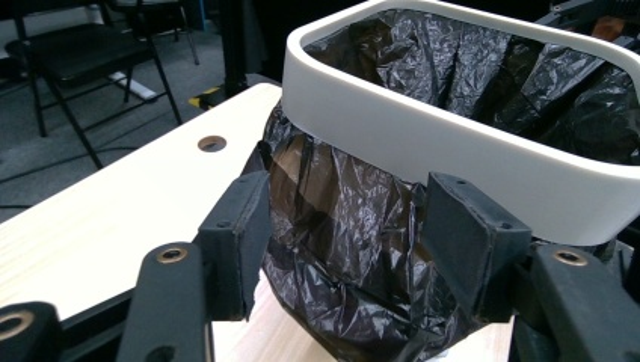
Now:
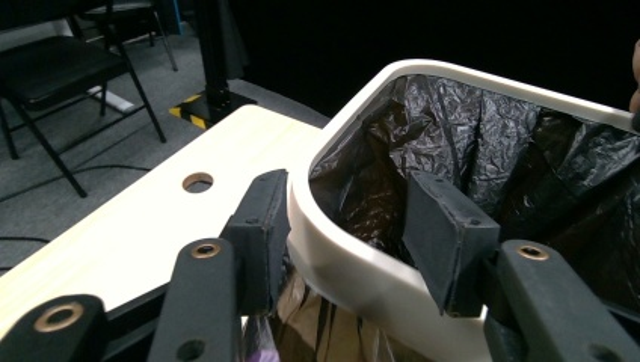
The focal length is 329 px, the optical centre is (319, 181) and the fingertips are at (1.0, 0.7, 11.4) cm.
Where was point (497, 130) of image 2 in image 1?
[472, 55]
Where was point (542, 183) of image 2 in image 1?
[510, 100]
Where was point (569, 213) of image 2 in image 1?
[532, 126]
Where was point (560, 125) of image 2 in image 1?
[529, 52]
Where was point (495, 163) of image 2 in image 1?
[469, 83]
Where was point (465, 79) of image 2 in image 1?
[447, 12]
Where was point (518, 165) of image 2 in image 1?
[489, 84]
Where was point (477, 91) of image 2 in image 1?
[457, 24]
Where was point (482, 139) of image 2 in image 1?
[459, 62]
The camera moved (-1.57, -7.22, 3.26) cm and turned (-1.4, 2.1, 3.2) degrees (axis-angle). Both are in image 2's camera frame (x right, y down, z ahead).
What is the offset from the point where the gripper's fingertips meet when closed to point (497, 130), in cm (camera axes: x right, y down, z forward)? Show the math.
Same point in image 1: (472, 55)
Lens distortion: small
Corrected for the turn = (472, 55) rotated by (1.4, -2.1, -3.2) degrees = (452, 40)
Shift in y = 40 − 130 = -90 px
Pixels from centre = 40 − 181 = -141 px
Depth = (focal length × move down − pixels from centre × move ahead) ÷ shift = (329 × (-7.22) − (-141) × 3.26) ÷ (-90) = (-2375.38 − (-459.66)) ÷ (-90) = -1915.72 ÷ (-90) = 21.3 cm
Right of the camera = (x − centre x) × depth ÷ focal length = (497 − 319) × 21.3 ÷ 329 = 11.5 cm
Down from the camera = (y − centre y) × depth ÷ focal length = (130 − 181) × 21.3 ÷ 329 = -3.3 cm
Offset = (right, down, depth) − fingertips = (11.5, -3.3, 21.3) − (1.0, 0.7, 11.4) = (10.5, -4.0, 9.9) cm
Between the fingers? no
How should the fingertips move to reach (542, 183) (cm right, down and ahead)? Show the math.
Same point in image 1: (510, 100)
Lens distortion: small
Corrected for the turn = (510, 100) rotated by (1.4, -2.1, -3.2) degrees = (490, 83)
Shift in y = 83 − 183 = -100 px
Pixels from centre = 83 − 181 = -98 px
Depth = (focal length × move down − pixels from centre × move ahead) ÷ shift = (329 × (-7.22) − (-98) × 3.26) ÷ (-100) = (-2375.38 − (-319.48)) ÷ (-100) = -2055.9 ÷ (-100) = 20.6 cm
Right of the camera = (x − centre x) × depth ÷ focal length = (542 − 319) × 20.6 ÷ 329 = 14.0 cm
Down from the camera = (y − centre y) × depth ÷ focal length = (183 − 181) × 20.6 ÷ 329 = 0.1 cm
Offset = (right, down, depth) − fingertips = (14.0, 0.1, 20.6) − (1.0, 0.7, 11.4) = (13.0, -0.6, 9.2) cm
Between the fingers? no
